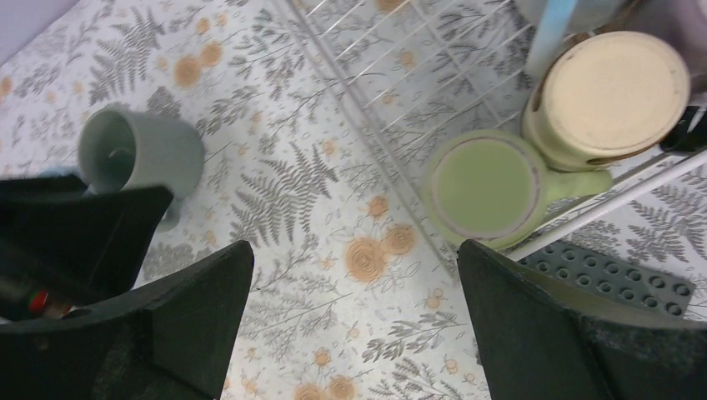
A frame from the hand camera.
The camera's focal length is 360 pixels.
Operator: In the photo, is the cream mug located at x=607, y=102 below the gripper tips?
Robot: No.
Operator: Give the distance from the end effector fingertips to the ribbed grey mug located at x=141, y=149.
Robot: 303 millimetres from the fingertips.
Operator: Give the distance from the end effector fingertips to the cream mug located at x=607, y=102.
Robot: 153 millimetres from the fingertips.
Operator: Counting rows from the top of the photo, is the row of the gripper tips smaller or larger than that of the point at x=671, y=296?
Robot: The row number is smaller for the gripper tips.
